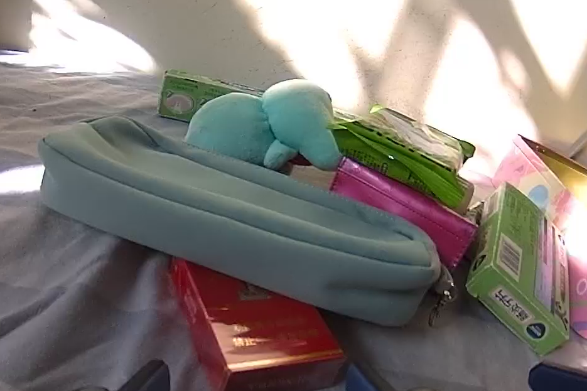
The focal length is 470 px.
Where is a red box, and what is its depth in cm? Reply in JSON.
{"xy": [262, 342], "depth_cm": 19.1}
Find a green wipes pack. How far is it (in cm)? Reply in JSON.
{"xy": [412, 154], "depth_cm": 26.0}
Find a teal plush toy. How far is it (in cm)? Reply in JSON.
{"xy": [268, 122], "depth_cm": 30.7}
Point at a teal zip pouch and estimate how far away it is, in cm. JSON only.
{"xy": [230, 229], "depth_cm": 20.4}
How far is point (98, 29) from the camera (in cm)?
45.9
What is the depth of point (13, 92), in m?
0.374
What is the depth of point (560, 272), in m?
0.291
